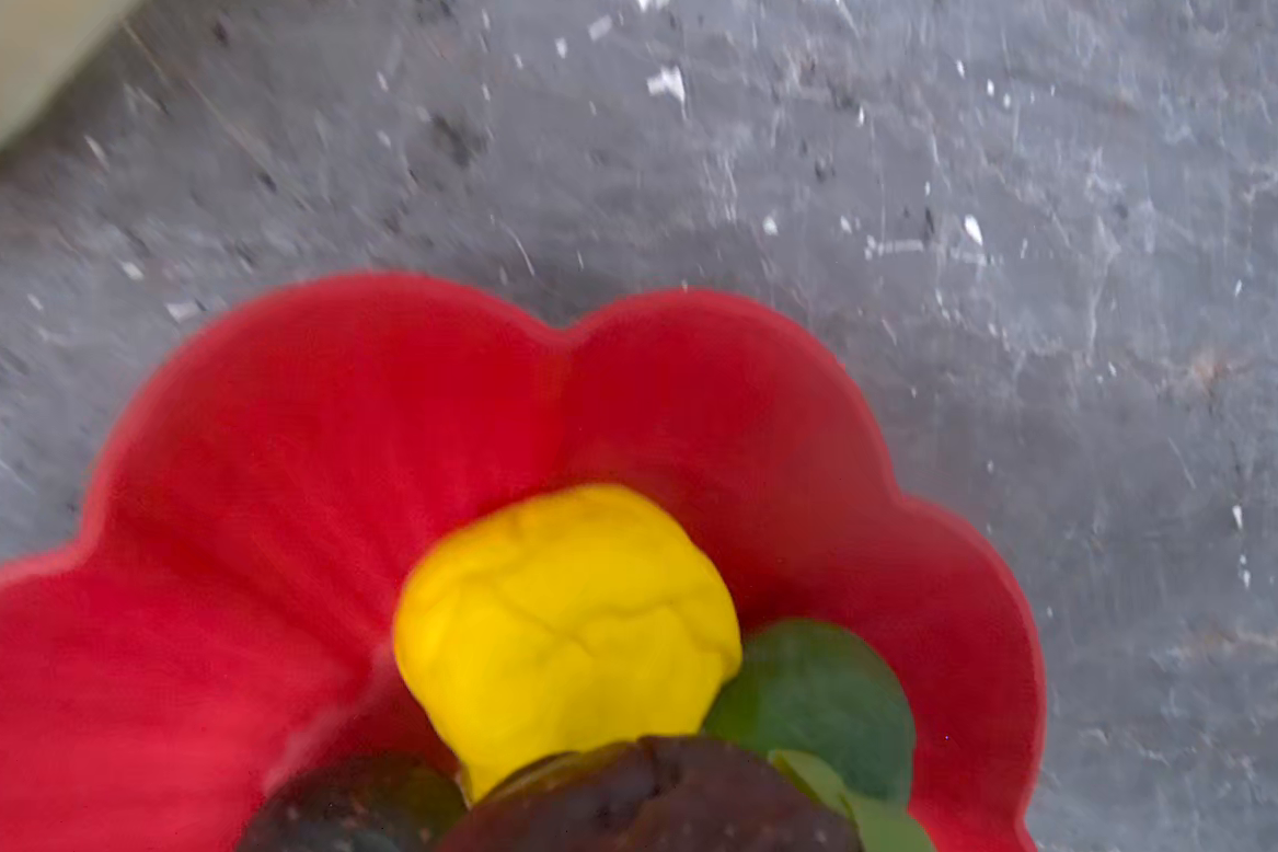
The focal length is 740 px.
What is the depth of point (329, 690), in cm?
17.8
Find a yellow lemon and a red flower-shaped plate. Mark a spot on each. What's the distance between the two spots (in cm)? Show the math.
Yellow lemon: at (568, 628), depth ≈ 13.9 cm
Red flower-shaped plate: at (13, 787), depth ≈ 13.2 cm
Offset in the image plane ≈ 10.1 cm
Depth offset = 13.9 - 13.2 = 0.7 cm
Straight-line distance = √(offset in the image plane² + depth offset²) = √(10.1² + 0.7²) = 10.1 cm
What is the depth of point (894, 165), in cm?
23.9
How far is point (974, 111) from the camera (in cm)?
25.1
